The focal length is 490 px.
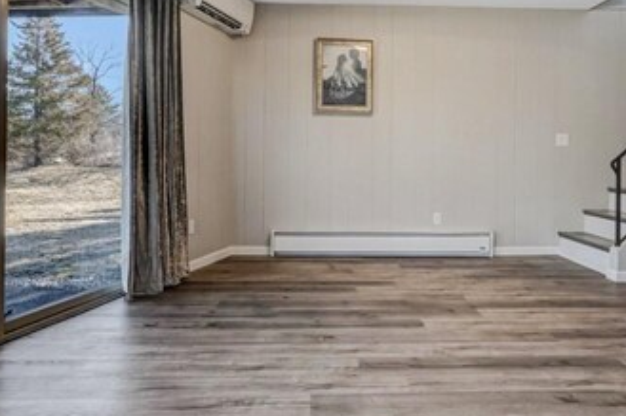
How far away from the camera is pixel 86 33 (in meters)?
3.33

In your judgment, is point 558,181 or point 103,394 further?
point 558,181

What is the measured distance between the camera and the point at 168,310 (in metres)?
3.42

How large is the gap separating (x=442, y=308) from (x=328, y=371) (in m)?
1.26

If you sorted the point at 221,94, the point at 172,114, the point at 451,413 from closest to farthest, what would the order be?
the point at 451,413 → the point at 172,114 → the point at 221,94

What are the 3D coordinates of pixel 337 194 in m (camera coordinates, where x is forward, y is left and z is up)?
(5.23, -0.27, 0.18)

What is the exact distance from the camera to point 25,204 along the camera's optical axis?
2.98 m

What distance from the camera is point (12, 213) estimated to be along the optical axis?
9.39ft

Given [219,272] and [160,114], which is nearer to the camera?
[160,114]

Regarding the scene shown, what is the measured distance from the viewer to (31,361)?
2599 millimetres

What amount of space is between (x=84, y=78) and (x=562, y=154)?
15.1 ft

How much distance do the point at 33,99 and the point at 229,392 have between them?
2.07 m

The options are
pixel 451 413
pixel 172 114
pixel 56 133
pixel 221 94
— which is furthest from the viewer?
pixel 221 94

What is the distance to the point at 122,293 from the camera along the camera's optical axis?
379 centimetres

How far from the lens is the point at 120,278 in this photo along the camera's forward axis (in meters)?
3.85

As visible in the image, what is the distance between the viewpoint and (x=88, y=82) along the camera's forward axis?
133 inches

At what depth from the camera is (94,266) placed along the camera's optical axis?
3673mm

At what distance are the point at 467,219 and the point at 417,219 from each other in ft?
1.70

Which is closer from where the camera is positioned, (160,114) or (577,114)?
(160,114)

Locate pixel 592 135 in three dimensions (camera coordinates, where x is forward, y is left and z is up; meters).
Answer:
(5.13, -2.98, 0.80)

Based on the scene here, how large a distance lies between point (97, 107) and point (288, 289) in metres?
1.94

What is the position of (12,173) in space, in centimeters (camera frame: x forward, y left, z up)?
(283, 169, 22)

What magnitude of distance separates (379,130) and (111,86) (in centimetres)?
270
